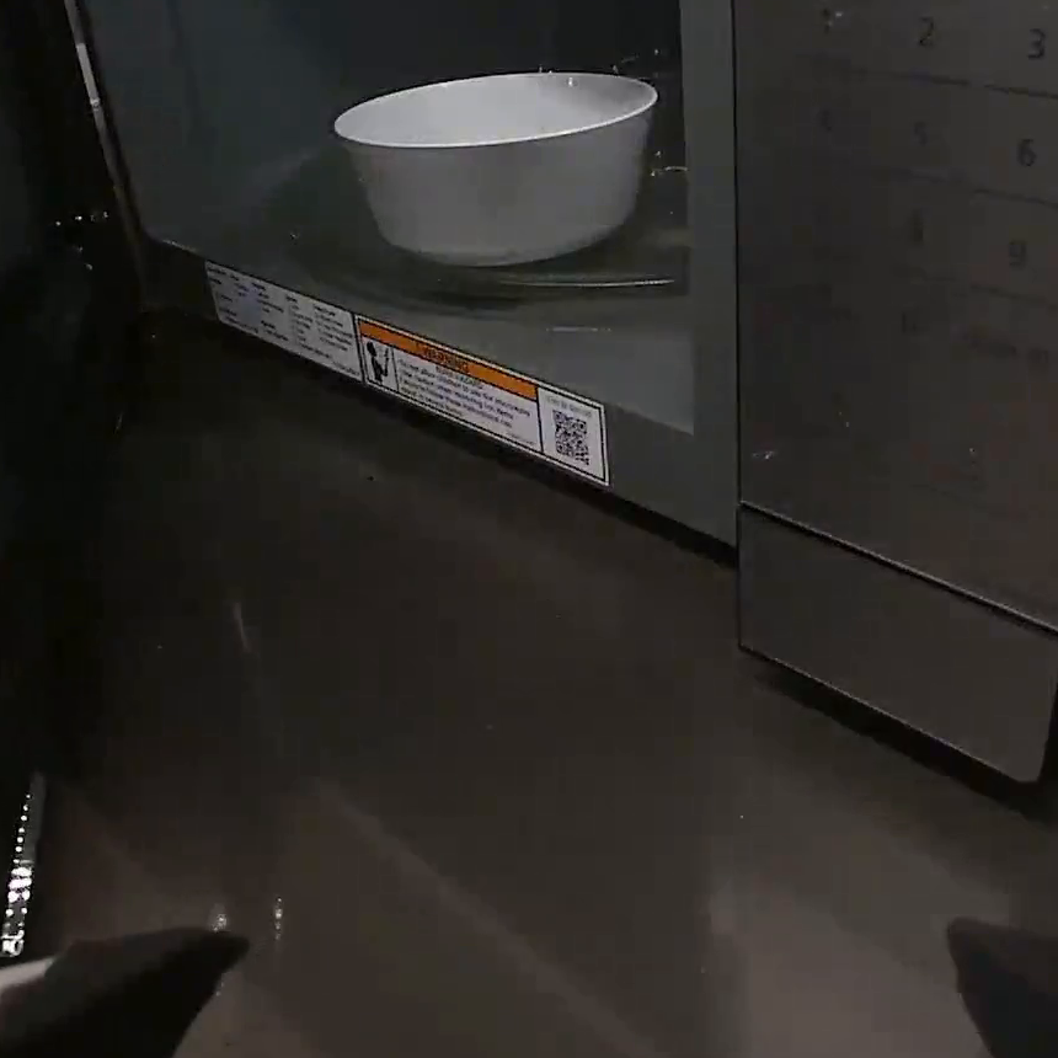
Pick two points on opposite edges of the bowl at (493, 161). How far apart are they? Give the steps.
True span ≈ 10.1 cm
Opposite edges: (358, 183), (646, 159)
Span in pixels = √((646 - 358)² + (183 - 159)²) = 289 px
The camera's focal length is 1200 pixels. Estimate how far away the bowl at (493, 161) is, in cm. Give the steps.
Depth = focal length × true span / span in pixels = 1200 × 10.1 / 289 = 41.9 cm
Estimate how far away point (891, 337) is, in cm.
23.0
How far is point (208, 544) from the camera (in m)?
0.40
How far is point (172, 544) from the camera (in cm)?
40.5
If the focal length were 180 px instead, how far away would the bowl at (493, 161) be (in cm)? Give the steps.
Depth = focal length × true span / span in pixels = 180 × 10.1 / 289 = 6.3 cm
